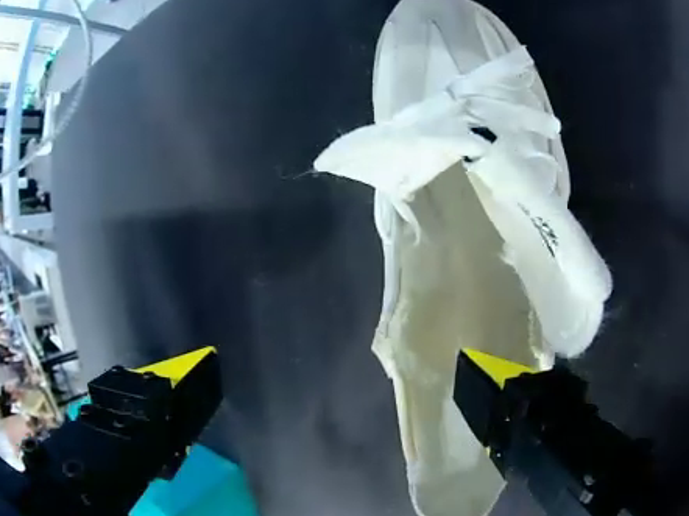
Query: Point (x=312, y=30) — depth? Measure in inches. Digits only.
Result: 8.6
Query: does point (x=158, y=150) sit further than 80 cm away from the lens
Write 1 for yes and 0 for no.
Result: 0
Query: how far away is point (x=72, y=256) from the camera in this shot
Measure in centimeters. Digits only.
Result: 53.6
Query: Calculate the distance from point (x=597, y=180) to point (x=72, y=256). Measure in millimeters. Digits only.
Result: 838
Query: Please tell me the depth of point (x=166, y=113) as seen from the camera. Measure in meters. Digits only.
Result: 0.312
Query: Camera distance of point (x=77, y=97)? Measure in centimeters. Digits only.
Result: 45.0
